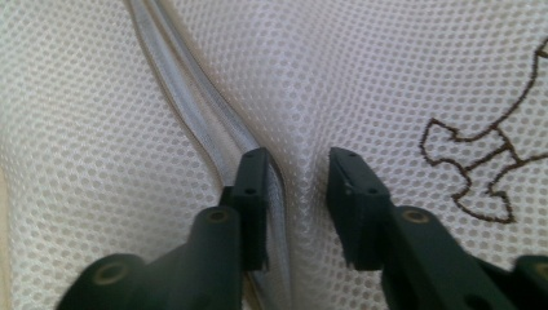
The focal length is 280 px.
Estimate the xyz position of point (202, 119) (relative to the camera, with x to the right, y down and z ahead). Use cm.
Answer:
(-2.7, -1.3, 10.7)

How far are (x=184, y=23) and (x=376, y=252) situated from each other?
0.105 meters

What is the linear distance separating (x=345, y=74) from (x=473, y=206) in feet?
0.213

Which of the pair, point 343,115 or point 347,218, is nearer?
point 347,218

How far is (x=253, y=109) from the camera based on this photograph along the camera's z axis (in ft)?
0.330

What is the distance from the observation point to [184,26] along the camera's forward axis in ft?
0.360

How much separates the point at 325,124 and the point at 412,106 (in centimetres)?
3.5

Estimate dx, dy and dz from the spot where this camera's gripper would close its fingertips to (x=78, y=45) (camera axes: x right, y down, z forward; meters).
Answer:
(-0.088, -0.051, 0.000)

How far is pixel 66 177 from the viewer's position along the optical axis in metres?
0.096

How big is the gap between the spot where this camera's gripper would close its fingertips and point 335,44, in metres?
0.054

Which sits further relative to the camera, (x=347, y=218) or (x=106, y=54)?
(x=106, y=54)

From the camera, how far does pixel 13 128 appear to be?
0.330 feet

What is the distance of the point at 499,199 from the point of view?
0.358 ft

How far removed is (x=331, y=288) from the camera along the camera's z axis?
0.091 metres

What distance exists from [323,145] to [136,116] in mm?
71

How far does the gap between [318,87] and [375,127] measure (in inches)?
1.07

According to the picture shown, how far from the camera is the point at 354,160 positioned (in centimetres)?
8.7

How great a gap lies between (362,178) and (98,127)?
0.094 meters

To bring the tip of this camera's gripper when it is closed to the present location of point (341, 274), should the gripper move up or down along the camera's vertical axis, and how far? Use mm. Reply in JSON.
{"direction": "down", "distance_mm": 33}

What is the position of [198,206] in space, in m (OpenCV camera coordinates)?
(-0.026, 0.018, 0.099)

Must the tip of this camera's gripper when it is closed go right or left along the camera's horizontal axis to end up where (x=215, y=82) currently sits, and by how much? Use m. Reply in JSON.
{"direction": "left", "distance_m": 0.031}

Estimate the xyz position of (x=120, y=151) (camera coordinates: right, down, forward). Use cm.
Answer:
(-5.5, -0.1, 10.1)

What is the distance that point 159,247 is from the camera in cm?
9.7

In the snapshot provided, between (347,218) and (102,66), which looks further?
(102,66)

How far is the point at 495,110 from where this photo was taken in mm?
96
